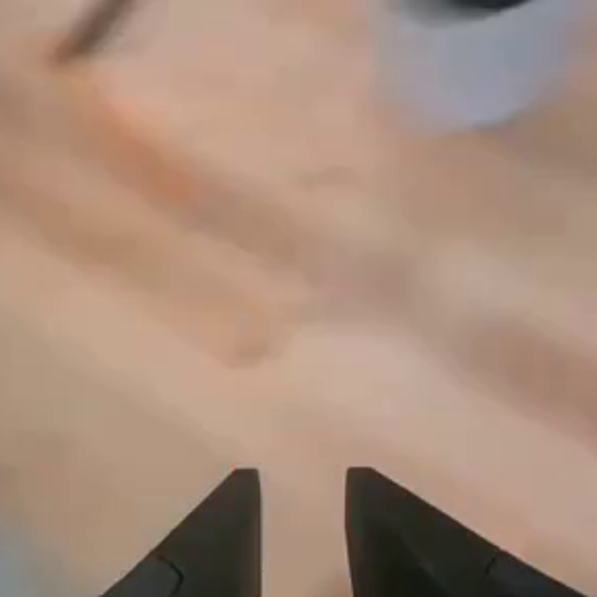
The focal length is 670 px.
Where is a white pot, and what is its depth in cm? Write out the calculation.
Position in the image: (472, 63)
Endpoints: (381, 65), (567, 65)
Apparent size = 567 − 381 = 186 px
Real size ≈ 9.0 cm
Depth = focal length × real size / apparent size = 670 × 9.0 / 186 = 32.4 cm
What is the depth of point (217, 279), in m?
0.35
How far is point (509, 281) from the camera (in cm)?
31.5
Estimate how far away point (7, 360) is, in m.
0.38
